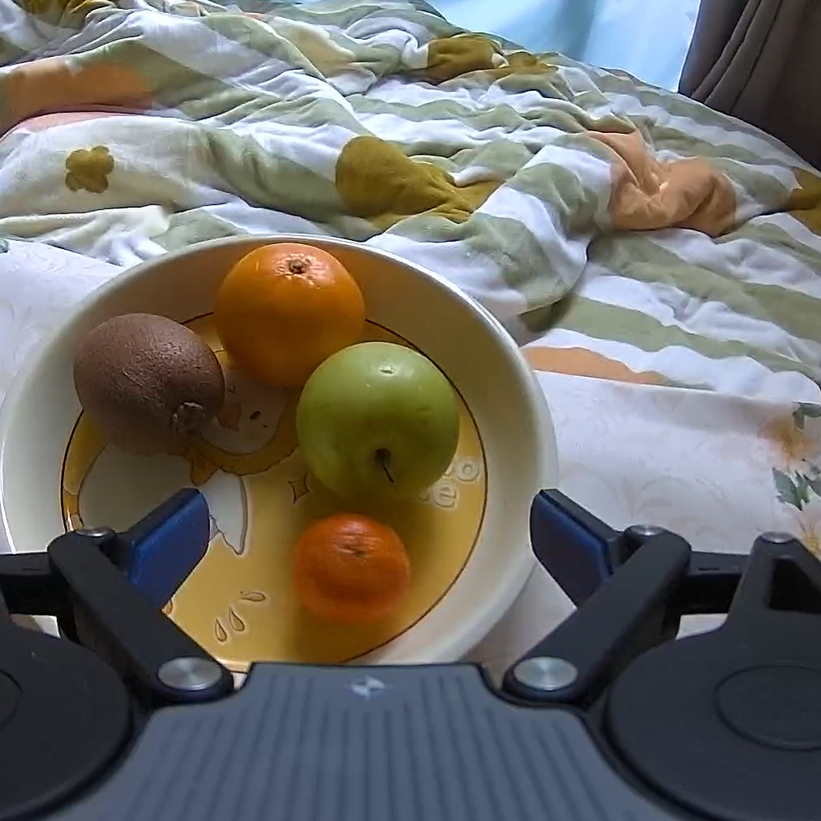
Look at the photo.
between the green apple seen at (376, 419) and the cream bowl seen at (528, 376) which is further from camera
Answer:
The cream bowl.
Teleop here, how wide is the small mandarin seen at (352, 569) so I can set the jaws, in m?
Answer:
0.035 m.
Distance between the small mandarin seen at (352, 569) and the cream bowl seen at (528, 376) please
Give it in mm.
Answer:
96 mm.
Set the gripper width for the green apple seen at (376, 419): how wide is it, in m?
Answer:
0.053 m.
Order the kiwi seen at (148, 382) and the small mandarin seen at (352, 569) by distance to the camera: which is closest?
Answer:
The small mandarin.
